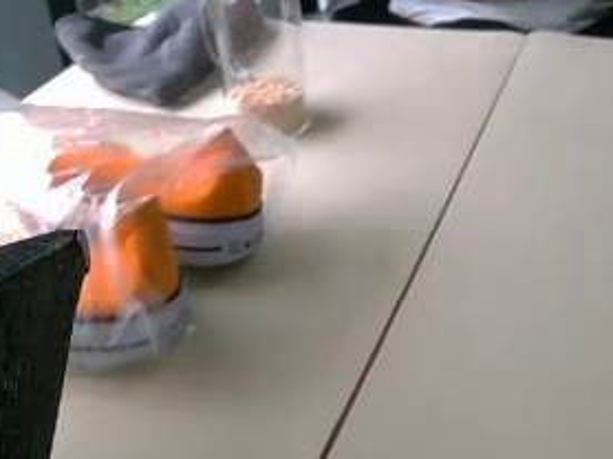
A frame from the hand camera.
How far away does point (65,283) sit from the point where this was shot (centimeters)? around 9.7 cm
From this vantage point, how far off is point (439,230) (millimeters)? around 514 mm
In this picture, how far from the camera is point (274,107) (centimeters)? around 60.9 cm
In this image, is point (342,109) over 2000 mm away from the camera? no
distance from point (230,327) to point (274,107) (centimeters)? around 20.6 cm
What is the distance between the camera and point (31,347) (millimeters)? around 86 mm
